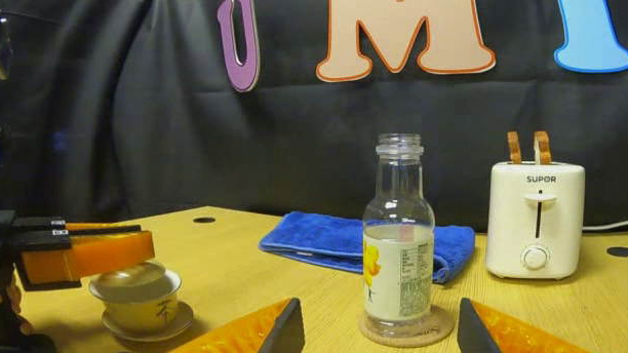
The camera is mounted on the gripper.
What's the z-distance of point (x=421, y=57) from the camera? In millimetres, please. 590 mm
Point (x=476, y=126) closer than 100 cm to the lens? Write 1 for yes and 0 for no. 1
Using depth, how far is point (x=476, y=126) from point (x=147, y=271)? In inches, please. 22.9 in
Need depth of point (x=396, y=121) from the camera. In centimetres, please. 63.5 cm
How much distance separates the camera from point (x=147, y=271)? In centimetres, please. 25.6 cm
